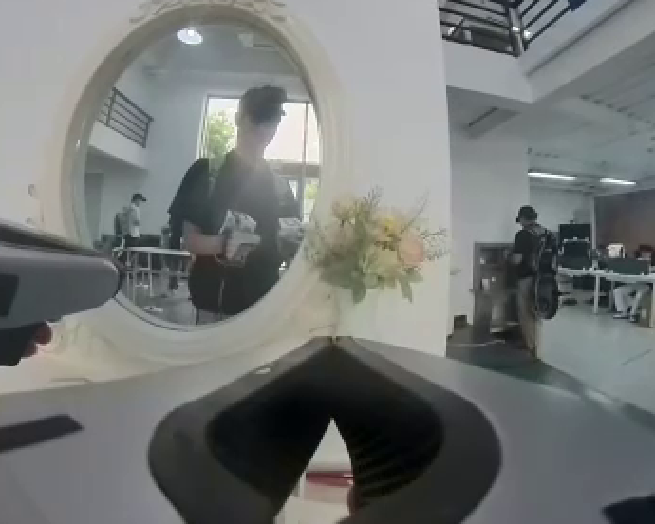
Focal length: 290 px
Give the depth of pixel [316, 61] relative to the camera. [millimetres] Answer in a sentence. Along the camera's viewing axis, pixel [316, 61] is 396 mm out.
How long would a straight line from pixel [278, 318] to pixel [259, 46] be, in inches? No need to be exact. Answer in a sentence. From pixel [278, 318] to pixel [259, 46] it is 18 in.
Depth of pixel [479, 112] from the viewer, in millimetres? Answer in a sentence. The range from the camera to pixel [479, 112] is 2857 mm.
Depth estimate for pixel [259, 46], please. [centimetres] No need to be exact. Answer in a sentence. Looking through the camera, pixel [259, 46] is about 41 cm away.
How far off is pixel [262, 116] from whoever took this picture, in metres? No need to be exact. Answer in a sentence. In this image, the depth of pixel [262, 116] is roughly 0.43 m.
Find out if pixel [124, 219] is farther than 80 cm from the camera No
